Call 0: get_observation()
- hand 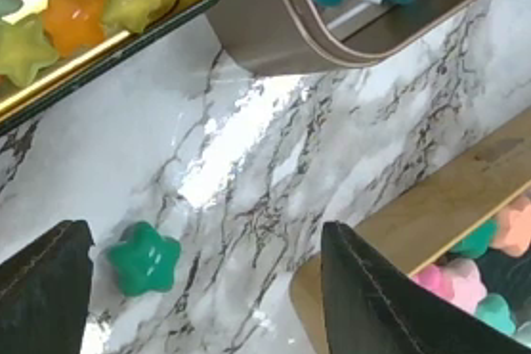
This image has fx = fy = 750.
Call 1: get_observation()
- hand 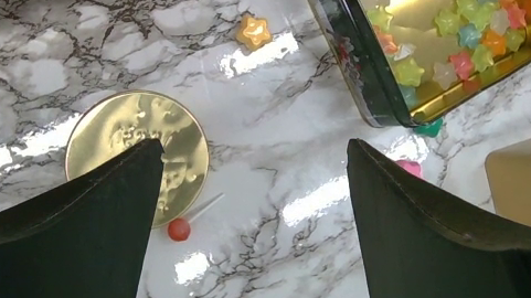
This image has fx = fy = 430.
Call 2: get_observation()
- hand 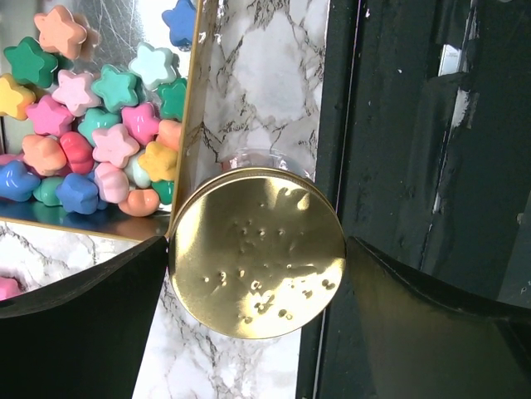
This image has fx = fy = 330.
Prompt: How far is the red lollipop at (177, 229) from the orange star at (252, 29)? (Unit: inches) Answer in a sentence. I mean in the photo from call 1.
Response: It comes to 5.2 inches.

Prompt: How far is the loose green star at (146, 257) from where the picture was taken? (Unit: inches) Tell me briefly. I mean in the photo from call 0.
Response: 9.2 inches from the camera.

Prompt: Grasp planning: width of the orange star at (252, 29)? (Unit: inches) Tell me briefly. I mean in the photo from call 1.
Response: Probably around 0.9 inches.

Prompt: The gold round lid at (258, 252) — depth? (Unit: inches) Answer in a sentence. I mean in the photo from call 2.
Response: The gold round lid at (258, 252) sits about 5.8 inches away.

